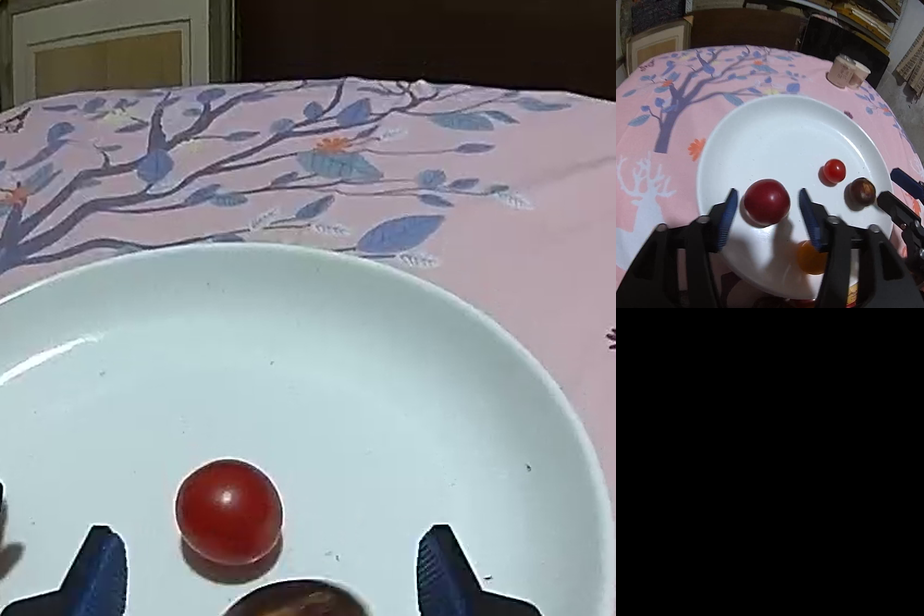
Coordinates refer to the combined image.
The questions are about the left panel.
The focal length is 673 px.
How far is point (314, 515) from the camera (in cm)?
20.4
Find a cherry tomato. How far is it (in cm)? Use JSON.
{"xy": [229, 510], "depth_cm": 18.0}
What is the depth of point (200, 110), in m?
0.52
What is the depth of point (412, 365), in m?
0.24
